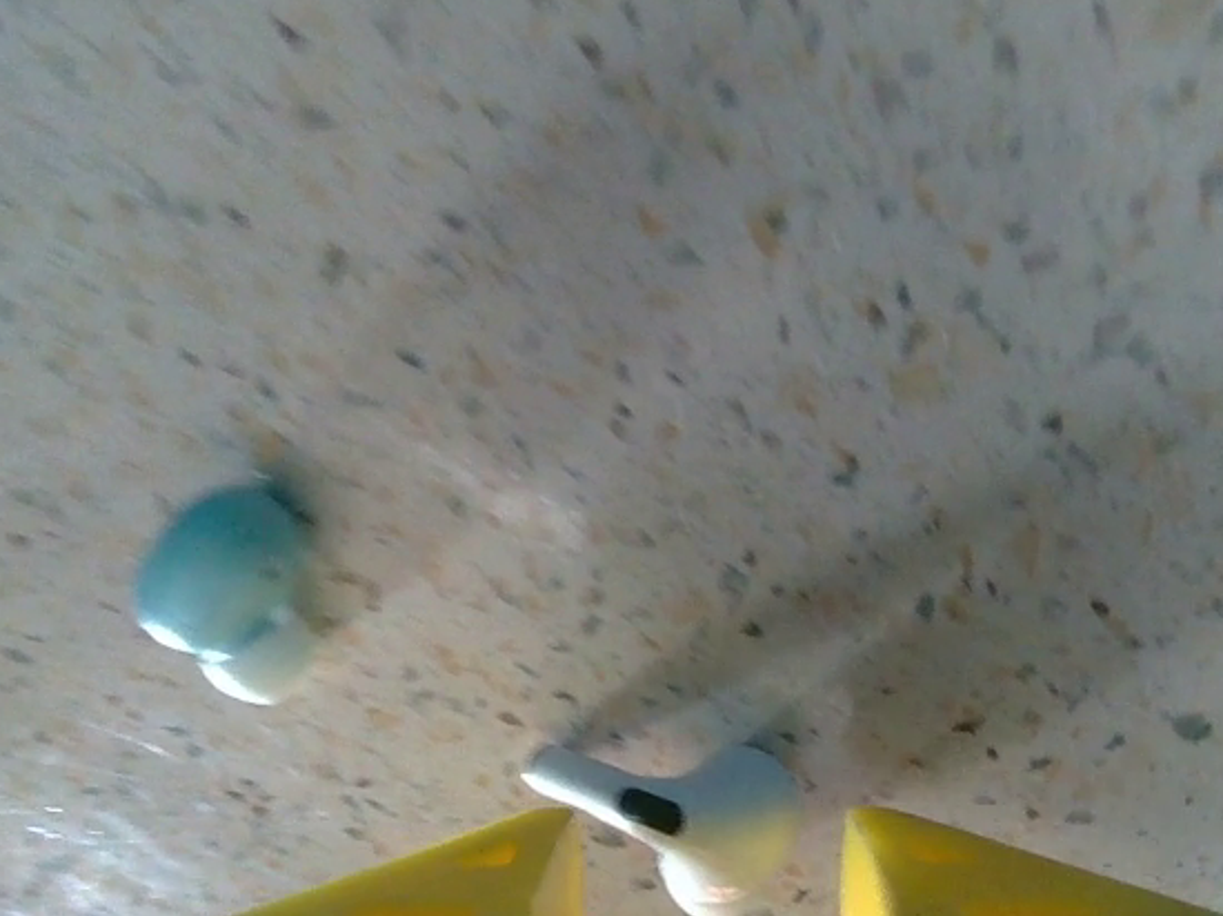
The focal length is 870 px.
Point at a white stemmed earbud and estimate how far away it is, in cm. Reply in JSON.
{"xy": [728, 805], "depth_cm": 10.0}
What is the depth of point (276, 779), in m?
0.123
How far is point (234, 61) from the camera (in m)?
0.088
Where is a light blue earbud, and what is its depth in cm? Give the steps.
Location: (223, 592)
Endpoints: (191, 654), (306, 506)
Size in the image = sqrt((306 - 191)^2 + (654 - 506)^2) = 187 px
Real size: about 2.1 cm
Depth = focal length * real size / size in the image = 870 * 2.1 / 187 = 9.8 cm
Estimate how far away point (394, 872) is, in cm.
7.4
